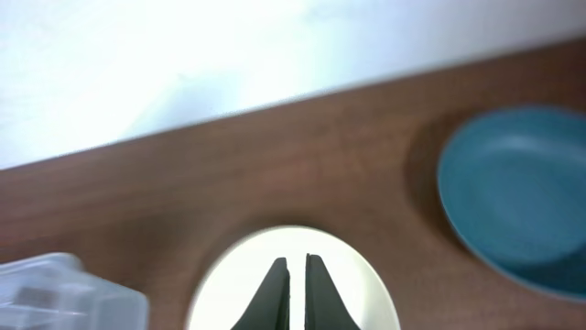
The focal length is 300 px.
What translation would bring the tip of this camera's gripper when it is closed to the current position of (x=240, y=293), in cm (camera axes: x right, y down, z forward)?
(-5.6, 11.1, 23.8)

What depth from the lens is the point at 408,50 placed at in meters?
0.411

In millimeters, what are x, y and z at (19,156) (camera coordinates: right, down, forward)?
(-463, -13, 503)

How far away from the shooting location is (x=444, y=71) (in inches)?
17.22

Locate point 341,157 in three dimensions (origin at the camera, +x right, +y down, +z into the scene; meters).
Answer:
(0.069, -0.009, 0.402)

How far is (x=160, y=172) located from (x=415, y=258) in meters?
0.367

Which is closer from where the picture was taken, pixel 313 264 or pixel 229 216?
pixel 313 264

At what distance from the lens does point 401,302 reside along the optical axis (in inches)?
12.07

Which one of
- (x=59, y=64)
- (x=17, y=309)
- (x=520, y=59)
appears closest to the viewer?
(x=17, y=309)

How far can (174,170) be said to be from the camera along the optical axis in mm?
446

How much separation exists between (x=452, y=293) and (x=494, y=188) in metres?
0.133

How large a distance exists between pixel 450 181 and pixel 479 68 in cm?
20.4

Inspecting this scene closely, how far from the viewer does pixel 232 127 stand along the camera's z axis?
0.464m

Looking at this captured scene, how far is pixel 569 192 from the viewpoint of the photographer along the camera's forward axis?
0.327 meters

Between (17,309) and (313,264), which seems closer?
(313,264)

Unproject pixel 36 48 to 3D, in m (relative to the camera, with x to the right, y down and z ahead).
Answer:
(-0.303, -0.138, 0.351)

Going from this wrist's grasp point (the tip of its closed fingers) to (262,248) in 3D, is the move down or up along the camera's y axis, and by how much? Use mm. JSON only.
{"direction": "down", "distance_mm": 61}

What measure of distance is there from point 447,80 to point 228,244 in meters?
0.383

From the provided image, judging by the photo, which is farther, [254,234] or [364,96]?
[364,96]

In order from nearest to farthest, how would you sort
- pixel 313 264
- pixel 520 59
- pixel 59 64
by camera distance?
1. pixel 313 264
2. pixel 59 64
3. pixel 520 59

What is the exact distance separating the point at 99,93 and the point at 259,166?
24.9 centimetres

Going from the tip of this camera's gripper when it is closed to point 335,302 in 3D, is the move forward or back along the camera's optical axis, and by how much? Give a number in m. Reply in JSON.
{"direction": "back", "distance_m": 0.030}

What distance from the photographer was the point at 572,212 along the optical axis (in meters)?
0.317

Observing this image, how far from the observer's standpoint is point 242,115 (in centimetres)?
47.3

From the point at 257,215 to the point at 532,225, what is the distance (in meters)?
0.311

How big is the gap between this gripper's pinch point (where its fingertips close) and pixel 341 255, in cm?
24.0

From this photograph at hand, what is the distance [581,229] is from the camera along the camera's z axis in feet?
1.007
